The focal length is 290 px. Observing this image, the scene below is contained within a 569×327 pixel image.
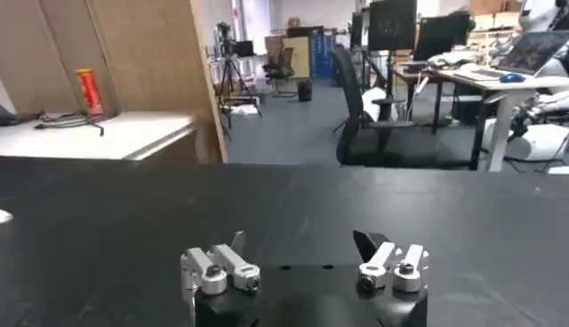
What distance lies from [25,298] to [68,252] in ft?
0.263

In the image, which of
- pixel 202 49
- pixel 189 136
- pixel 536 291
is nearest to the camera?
pixel 536 291

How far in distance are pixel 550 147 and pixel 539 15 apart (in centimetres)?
100.8

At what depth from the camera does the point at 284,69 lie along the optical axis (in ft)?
21.294

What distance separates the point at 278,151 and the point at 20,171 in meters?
2.524

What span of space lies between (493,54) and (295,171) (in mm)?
1864

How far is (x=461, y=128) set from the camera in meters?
3.318

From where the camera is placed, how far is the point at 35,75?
1815mm

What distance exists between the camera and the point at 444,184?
51.8 cm

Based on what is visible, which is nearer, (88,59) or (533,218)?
(533,218)

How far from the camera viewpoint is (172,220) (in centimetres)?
47.8

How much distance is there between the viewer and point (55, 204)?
1.828 feet

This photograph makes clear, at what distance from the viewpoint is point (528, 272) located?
0.320 metres

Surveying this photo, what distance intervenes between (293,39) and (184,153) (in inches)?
227.37

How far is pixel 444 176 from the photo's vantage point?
1.792 feet

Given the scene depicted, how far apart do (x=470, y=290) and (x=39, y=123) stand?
1714mm

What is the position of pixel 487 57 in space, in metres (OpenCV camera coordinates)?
(1.285, -0.701, 1.829)

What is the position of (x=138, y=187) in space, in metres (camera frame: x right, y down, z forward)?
(-0.314, 0.042, 0.610)

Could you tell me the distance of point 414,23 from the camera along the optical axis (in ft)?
6.597

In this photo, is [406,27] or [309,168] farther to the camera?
[406,27]

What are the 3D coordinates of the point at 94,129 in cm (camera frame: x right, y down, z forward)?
(-77.0, -15.2, 115.1)

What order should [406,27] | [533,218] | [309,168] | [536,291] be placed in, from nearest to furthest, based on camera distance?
1. [536,291]
2. [533,218]
3. [309,168]
4. [406,27]

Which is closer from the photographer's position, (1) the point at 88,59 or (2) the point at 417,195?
(2) the point at 417,195
